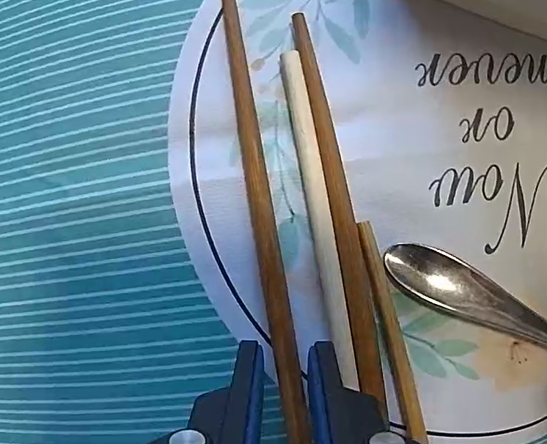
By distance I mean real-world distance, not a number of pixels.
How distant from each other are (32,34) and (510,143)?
6.76 inches

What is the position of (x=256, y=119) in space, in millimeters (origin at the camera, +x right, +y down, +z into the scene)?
(-5, -31, 134)

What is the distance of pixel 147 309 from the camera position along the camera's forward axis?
0.136 metres

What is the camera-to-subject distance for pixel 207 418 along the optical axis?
8.5 cm

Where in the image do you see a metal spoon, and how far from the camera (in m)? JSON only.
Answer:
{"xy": [470, 289], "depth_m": 0.127}

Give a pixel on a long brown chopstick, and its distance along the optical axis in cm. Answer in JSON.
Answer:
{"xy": [272, 260], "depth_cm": 13.2}

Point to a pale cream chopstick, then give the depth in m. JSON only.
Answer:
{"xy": [309, 157], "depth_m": 0.132}

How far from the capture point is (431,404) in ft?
0.434

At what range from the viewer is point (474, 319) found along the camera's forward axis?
129 mm

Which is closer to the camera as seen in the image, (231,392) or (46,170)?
(231,392)

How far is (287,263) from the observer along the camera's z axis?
0.441 feet

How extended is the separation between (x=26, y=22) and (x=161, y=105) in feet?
0.223

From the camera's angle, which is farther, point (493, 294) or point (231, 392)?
point (493, 294)

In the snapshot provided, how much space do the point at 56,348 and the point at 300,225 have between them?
91mm

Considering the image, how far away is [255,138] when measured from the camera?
0.438 feet

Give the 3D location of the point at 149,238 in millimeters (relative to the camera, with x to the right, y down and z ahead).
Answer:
(-38, 5, 136)

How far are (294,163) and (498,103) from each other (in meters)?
0.073

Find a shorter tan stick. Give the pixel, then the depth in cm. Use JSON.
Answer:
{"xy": [387, 319], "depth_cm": 12.8}

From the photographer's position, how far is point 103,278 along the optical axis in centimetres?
13.6

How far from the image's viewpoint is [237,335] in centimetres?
13.5
